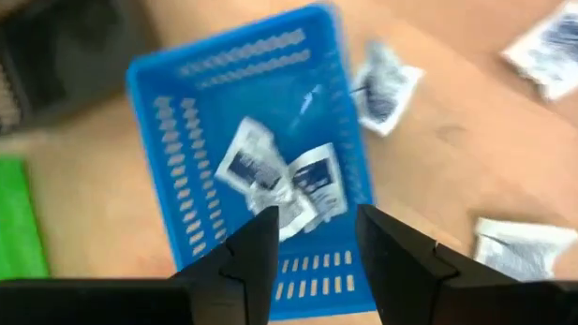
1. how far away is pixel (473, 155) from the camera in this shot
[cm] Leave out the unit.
18.8
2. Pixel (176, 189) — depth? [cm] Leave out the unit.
17.4
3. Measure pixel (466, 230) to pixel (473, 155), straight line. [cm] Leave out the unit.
4.9
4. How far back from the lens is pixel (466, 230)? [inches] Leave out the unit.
7.6
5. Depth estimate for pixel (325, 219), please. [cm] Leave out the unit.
19.8
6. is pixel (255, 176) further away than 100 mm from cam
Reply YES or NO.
YES
